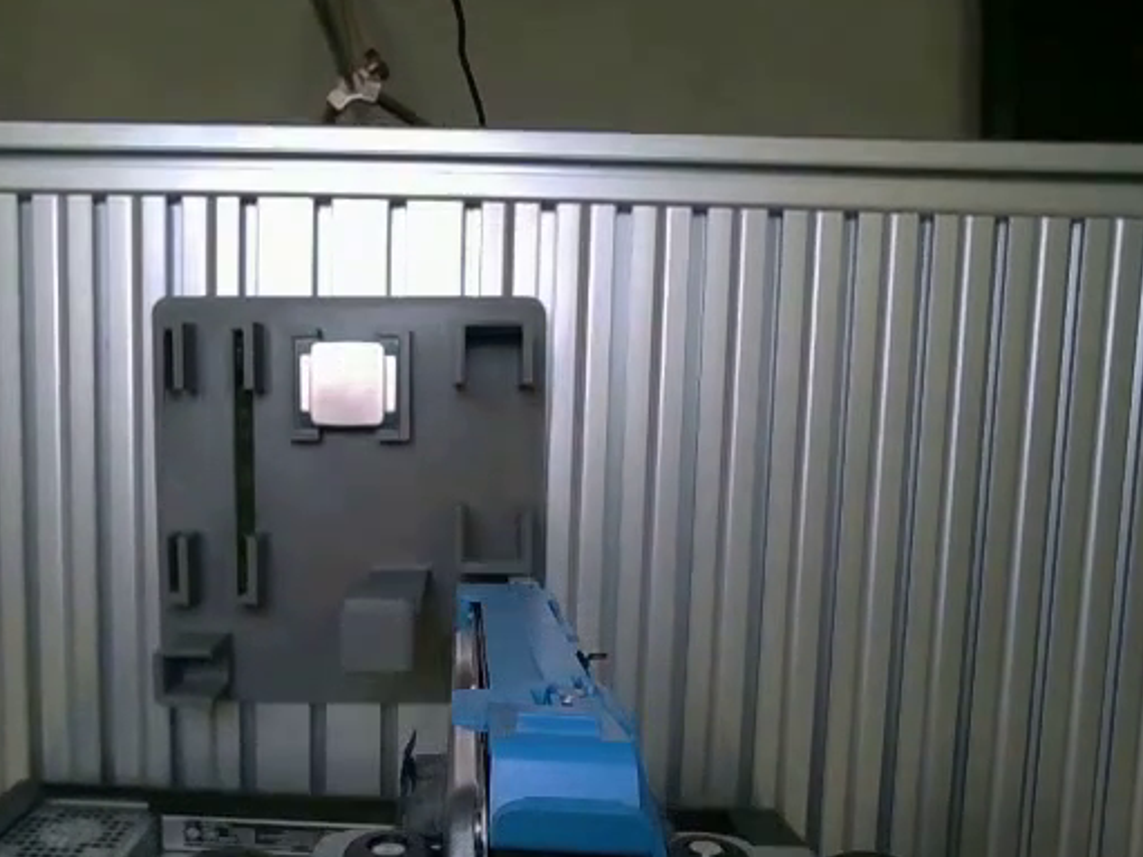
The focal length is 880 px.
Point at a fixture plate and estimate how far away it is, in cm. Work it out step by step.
Pixel: (352, 556)
Edges: (348, 298), (348, 701)
Size in pixels = 701 - 298 = 403 px
Physical size ~ 21.5 cm
Distance from the camera = focal length * physical size / size in pixels = 880 * 21.5 / 403 = 46.9 cm
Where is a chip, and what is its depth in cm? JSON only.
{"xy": [347, 383], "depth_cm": 44.6}
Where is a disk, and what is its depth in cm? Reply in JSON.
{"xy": [542, 735], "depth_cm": 10.6}
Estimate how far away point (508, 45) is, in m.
1.21
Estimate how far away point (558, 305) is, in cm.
46.4
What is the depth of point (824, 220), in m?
0.46
